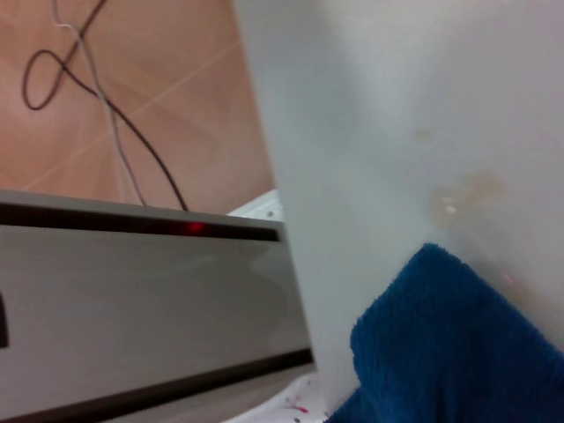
<question>Say whether the brown floor near (x=115, y=97) sits closer to the lens than the spot at pixel (x=11, y=131) does.
A: Yes
B: No</question>
<answer>A</answer>
<question>Say whether the spot at pixel (x=464, y=137) sits closer to the lens than the spot at pixel (x=59, y=374) does.
A: Yes
B: No</question>
<answer>A</answer>
<question>Say whether the spot at pixel (x=495, y=61) sits closer to the lens than the spot at pixel (x=143, y=202) does.
A: Yes
B: No</question>
<answer>A</answer>
<question>Say whether the spot at pixel (x=464, y=231) sits closer to the lens than the spot at pixel (x=351, y=81) does.
A: No
B: Yes</question>
<answer>B</answer>
<question>Can you measure the spot at pixel (x=351, y=81) to the brown floor near (x=115, y=97)?
A: 1.589 metres
B: 3.241 metres</question>
<answer>A</answer>
